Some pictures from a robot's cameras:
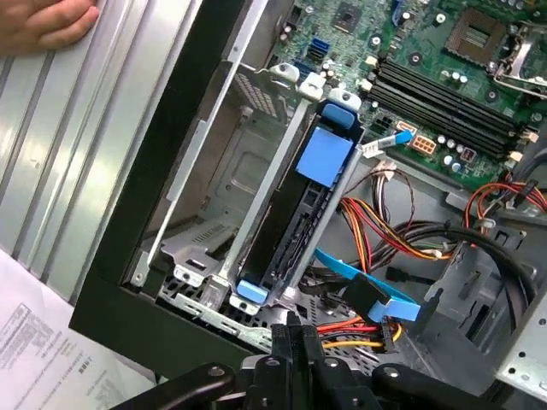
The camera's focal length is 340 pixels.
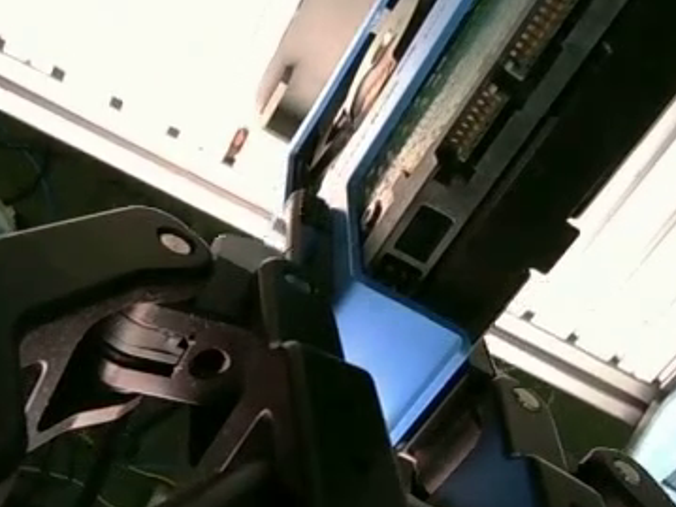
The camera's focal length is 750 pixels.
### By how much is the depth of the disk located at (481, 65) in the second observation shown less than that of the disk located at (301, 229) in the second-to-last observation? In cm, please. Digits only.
6.1

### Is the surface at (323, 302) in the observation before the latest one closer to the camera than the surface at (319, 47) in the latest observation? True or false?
true

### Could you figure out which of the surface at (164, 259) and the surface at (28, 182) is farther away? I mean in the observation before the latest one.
surface at (28, 182)

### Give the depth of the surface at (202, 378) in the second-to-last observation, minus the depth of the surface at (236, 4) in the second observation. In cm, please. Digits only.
-35.4

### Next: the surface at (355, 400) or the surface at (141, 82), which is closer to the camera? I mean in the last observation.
surface at (355, 400)

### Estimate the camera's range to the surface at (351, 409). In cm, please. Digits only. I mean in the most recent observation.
9.0

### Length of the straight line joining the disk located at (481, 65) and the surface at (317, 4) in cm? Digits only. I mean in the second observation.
34.8

